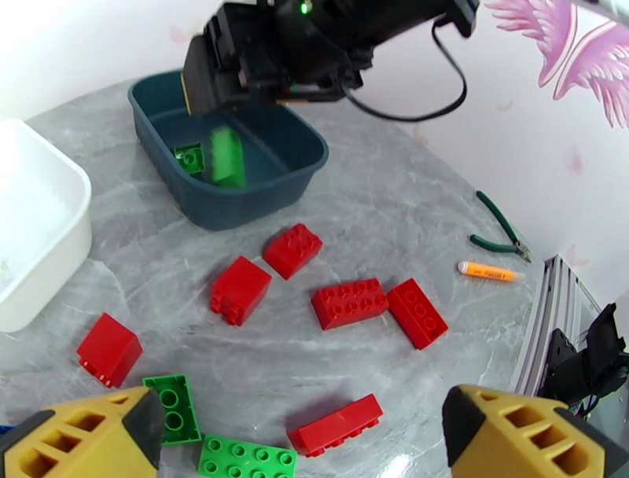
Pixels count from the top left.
Give the depth of the green-handled pliers located at [496, 211] relative to the camera. Give it in millimeters. A rough figure will do. Answer in JSON.
Answer: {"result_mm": 482}
Estimate the distance that separates the orange marker located at [491, 272] and the green-handled pliers located at [496, 211]. Give it in millimeters. A rough figure will do. Answer in JSON.
Answer: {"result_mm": 160}
Distance from the point at [557, 249] to the table located at [409, 197], in millimeters? A rough figure will do. Answer in JSON.
Answer: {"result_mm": 377}
Which is farther out, the table located at [409, 197] or the orange marker located at [491, 272]? Answer in JSON.
Answer: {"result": "table"}
